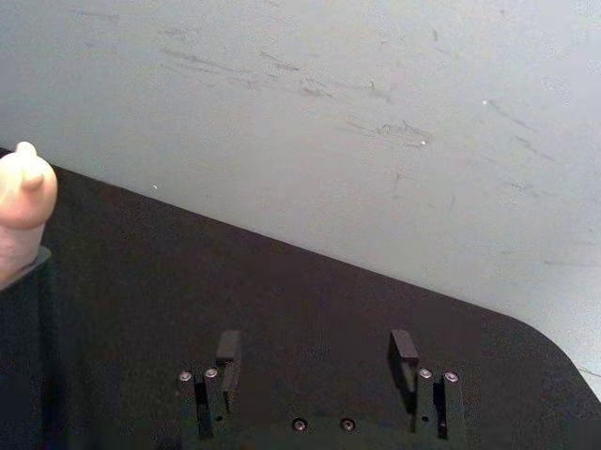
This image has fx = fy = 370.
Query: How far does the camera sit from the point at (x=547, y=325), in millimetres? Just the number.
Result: 424
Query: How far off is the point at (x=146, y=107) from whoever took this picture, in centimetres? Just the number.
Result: 38.3
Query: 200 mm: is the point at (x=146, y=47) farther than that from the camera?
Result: yes
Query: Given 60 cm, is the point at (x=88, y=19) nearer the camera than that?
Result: yes
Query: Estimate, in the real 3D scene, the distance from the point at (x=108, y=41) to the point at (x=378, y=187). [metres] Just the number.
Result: 0.306
